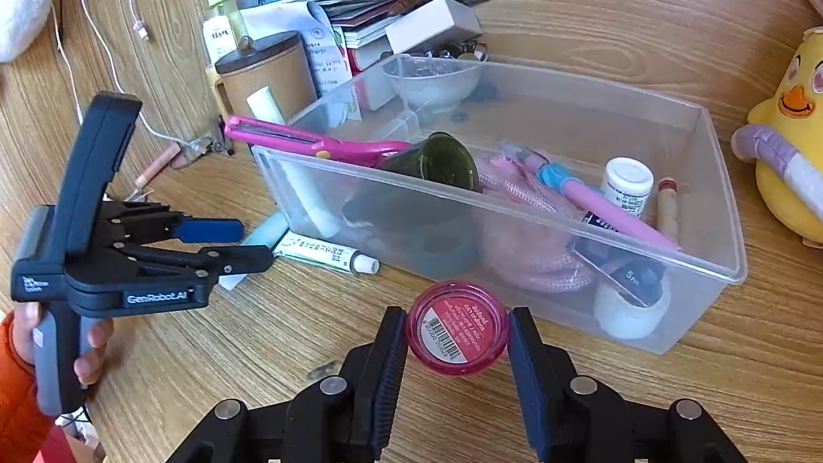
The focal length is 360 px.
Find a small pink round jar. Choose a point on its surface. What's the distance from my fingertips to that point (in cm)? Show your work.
Where the fingertips would meet: pixel (457, 329), depth: about 12.9 cm
Small pink round jar: pixel (459, 336), depth: about 11.8 cm
Forward = object depth - fingertip depth = 11.8 - 12.9 = -1.1 cm
Right of the fingertips: about 0.0 cm
Down from the fingertips: about -0.1 cm
Distance = sqrt(forward^2 + right^2 + down^2) = sqrt((-1.1)^2 + 0.0^2 + (-0.1)^2) = 1.1 cm
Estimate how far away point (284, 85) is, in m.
0.281
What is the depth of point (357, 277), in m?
0.213
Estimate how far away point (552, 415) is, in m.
0.071
